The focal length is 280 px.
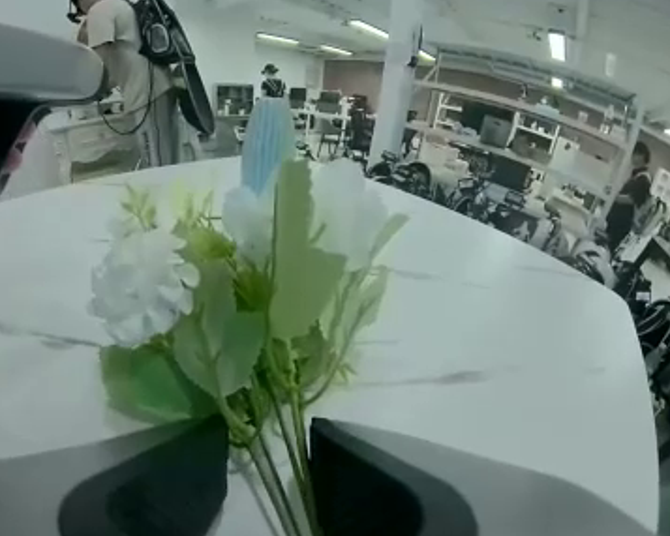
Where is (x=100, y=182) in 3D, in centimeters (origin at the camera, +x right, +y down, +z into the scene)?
(-35.9, -14.1, 34.0)

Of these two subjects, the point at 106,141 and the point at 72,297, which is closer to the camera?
the point at 72,297

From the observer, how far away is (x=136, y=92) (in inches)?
42.63

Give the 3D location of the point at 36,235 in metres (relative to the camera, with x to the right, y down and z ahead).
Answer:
(-0.315, -0.040, 0.200)

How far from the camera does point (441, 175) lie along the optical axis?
2808 mm

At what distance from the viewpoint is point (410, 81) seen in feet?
7.956

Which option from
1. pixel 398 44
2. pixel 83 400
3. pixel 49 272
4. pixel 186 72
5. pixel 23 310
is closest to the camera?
pixel 83 400

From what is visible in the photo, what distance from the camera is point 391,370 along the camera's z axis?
6.50 inches

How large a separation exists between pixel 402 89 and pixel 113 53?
2.330 meters

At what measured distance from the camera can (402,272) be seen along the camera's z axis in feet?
0.874

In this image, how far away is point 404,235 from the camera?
34.2 cm

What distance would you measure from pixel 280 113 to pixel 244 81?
19.399 feet

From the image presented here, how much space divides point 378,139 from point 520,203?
1519 millimetres

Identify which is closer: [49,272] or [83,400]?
[83,400]

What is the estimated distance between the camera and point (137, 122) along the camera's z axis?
1.165 m

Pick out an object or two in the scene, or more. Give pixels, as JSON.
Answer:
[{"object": "green stems", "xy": [288, 503]}]

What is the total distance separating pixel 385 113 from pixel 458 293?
2.813 m

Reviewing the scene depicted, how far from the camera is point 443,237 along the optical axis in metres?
0.358
